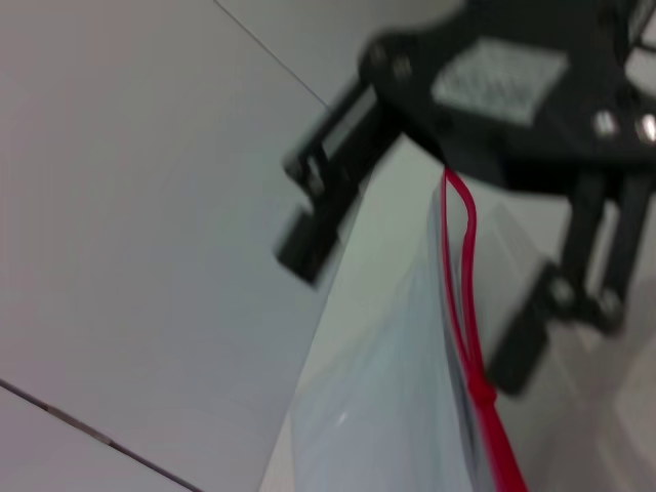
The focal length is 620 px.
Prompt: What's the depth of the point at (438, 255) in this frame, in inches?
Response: 18.9

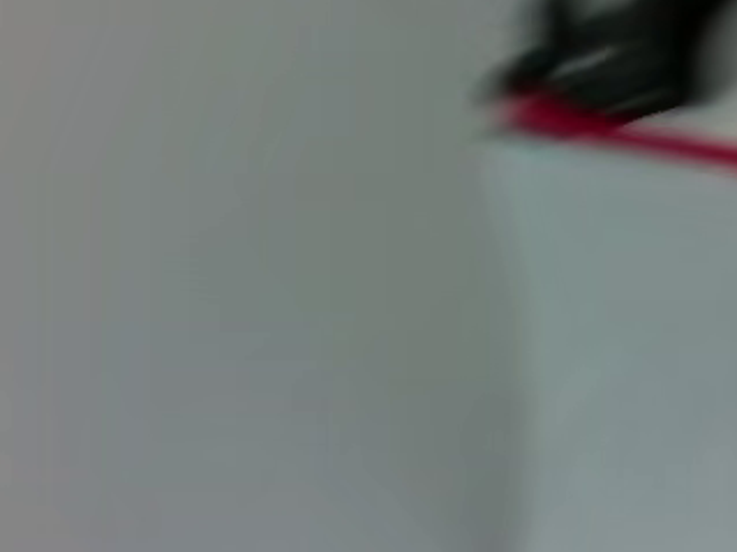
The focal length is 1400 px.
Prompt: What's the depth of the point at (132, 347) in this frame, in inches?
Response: 20.1

